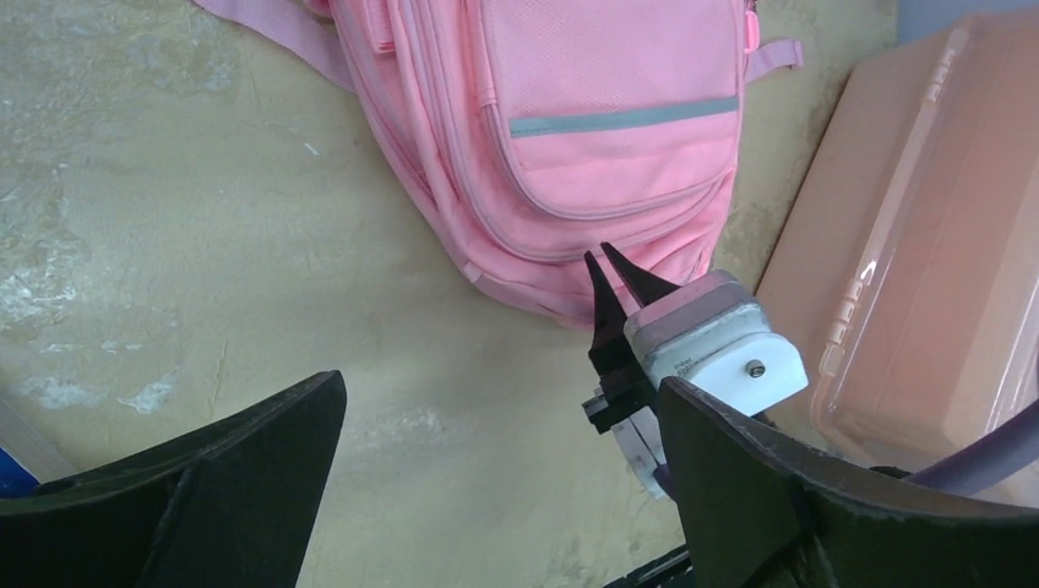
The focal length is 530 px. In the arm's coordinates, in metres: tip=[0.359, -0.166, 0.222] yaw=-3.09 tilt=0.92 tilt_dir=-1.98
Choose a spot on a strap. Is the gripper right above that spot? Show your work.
Strap: at (300, 37)
Where the gripper would land: (341, 320)
Offset right in the image ≈ -0.025 m
Offset up in the image ≈ 0.164 m
Image right, in the arm's axes = (cos(yaw), sin(yaw)) = (cos(-3.09), sin(-3.09)) = (-0.999, -0.052)
Image up, in the arm's axes = (-sin(yaw), cos(yaw)) = (0.052, -0.999)
Move = offset right × image right + offset up × image up = -0.025 × (-0.999, -0.052) + 0.164 × (0.052, -0.999) = (0.034, -0.163) m
Goal = tip + move = (0.359, -0.166) + (0.034, -0.163) = (0.393, -0.329) m
Distance to move = √(0.034² + (-0.163)²) = 0.167 m
Lined up (within 0.02 m)? 0.167 ≥ 0.02, so no
